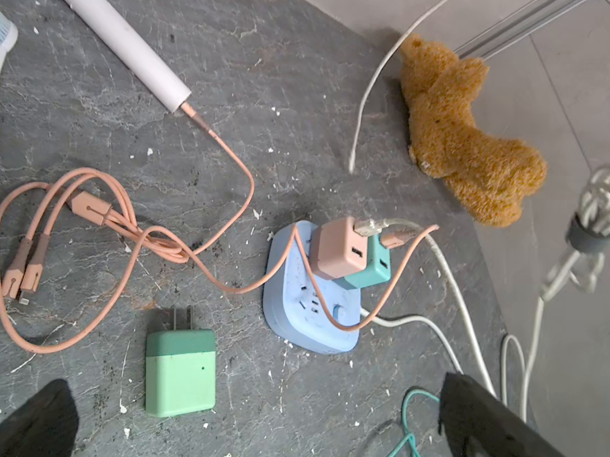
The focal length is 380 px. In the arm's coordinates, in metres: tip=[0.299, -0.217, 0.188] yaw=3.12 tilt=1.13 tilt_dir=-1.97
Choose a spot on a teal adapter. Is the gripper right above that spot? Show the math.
Teal adapter: pixel (376, 274)
Where the gripper would land: (71, 419)
Error right in the image ≈ 0.196 m
Error up in the image ≈ 0.099 m
Image right, in the arm's axes = (cos(yaw), sin(yaw)) = (cos(3.12), sin(3.12)) = (-1.000, 0.022)
Image up, in the arm's axes = (-sin(yaw), cos(yaw)) = (-0.022, -1.000)
Move = error right * image right + error up * image up = 0.196 * (-1.000, 0.022) + 0.099 * (-0.022, -1.000) = (-0.198, -0.095) m
New position = tip + move = (0.299, -0.217) + (-0.198, -0.095) = (0.101, -0.312) m
Distance to move = sqrt((-0.198)^2 + (-0.095)^2) = 0.220 m
Lined up (within 0.02 m)? 0.220 >= 0.02, so no
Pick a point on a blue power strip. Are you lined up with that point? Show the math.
Blue power strip: pixel (297, 321)
Where the gripper would land: (71, 419)
Error right in the image ≈ 0.148 m
Error up in the image ≈ 0.065 m
Image right, in the arm's axes = (cos(yaw), sin(yaw)) = (cos(3.12), sin(3.12)) = (-1.000, 0.022)
Image up, in the arm's axes = (-sin(yaw), cos(yaw)) = (-0.022, -1.000)
Move = error right * image right + error up * image up = 0.148 * (-1.000, 0.022) + 0.065 * (-0.022, -1.000) = (-0.149, -0.062) m
New position = tip + move = (0.299, -0.217) + (-0.149, -0.062) = (0.150, -0.279) m
Distance to move = sqrt((-0.149)^2 + (-0.062)^2) = 0.161 m
Lined up (within 0.02 m)? 0.161 >= 0.02, so no
